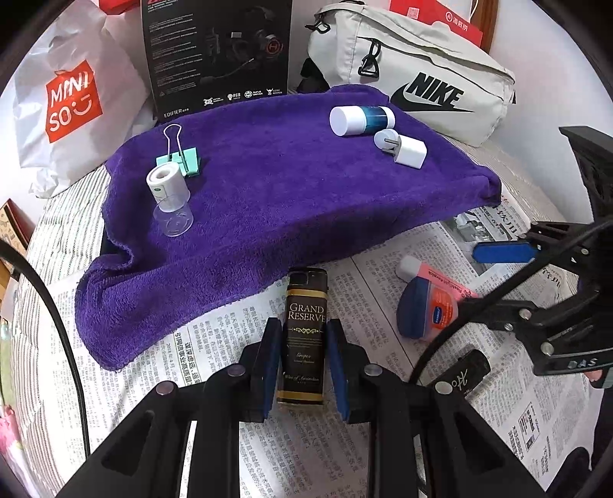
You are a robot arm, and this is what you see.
Out of point 182,323 and point 328,205, closest to the camera is point 182,323.
Out of point 185,268 and point 446,282, closest to the camera is point 185,268.
Out of point 200,86 and point 304,160, closest to the camera is point 304,160.
The estimated distance from point 446,282 to point 185,268 is 15 centimeters.
Point 231,236 appears at a camera distance of 15 centimeters.
Between point 200,86 and point 231,236, the distance is 28 centimeters.
